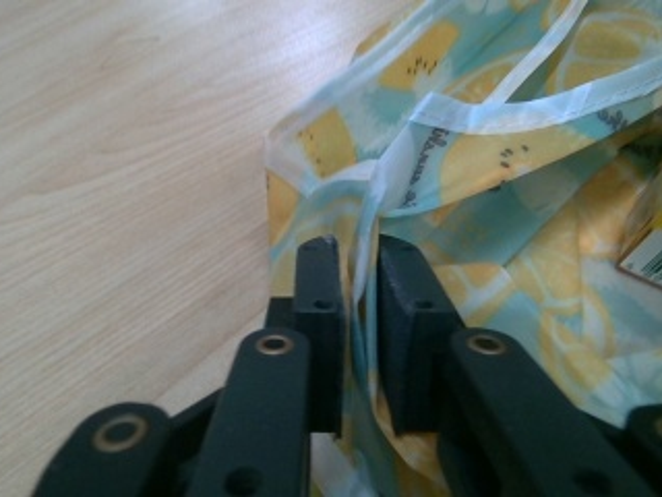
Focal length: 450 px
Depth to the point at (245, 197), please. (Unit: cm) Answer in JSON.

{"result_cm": 16.0}

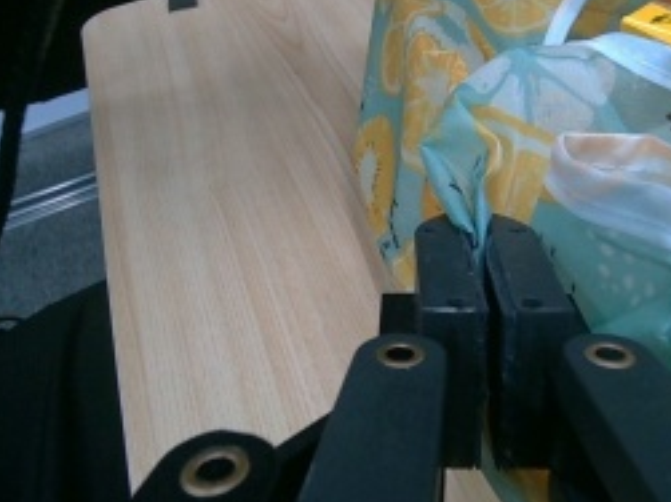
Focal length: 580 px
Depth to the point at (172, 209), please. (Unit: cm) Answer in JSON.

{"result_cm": 28.3}

